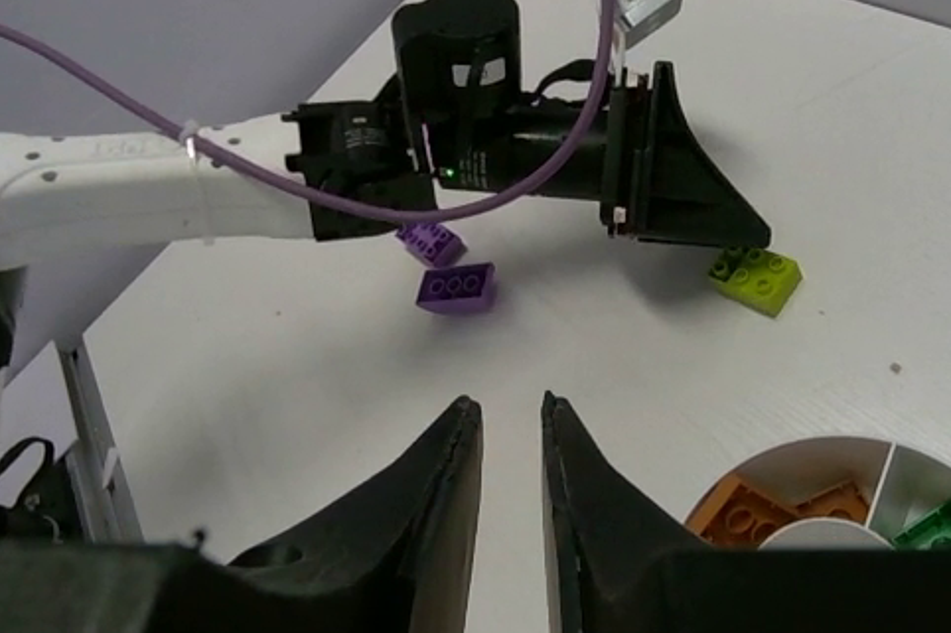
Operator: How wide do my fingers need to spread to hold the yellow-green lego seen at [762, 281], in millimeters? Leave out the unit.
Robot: 37
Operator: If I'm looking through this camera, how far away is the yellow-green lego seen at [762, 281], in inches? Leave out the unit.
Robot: 18.7
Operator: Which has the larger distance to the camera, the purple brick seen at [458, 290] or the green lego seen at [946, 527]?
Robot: purple brick
